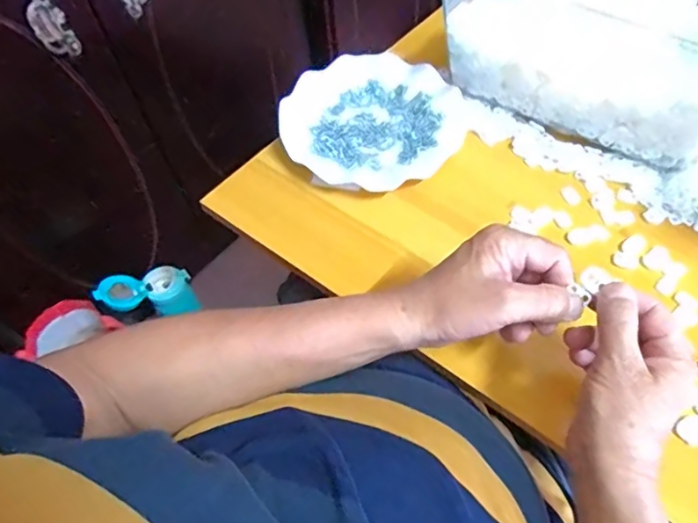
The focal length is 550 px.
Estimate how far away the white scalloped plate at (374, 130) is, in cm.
56.8
